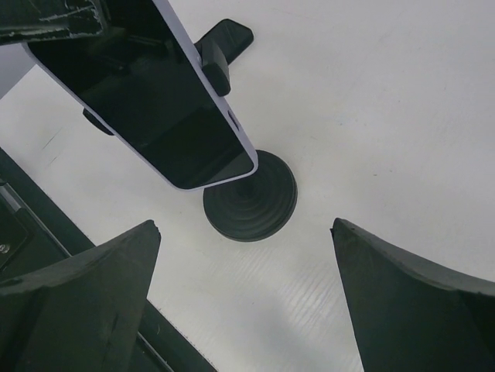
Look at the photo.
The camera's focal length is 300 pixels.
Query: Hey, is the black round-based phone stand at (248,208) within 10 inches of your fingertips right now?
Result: yep
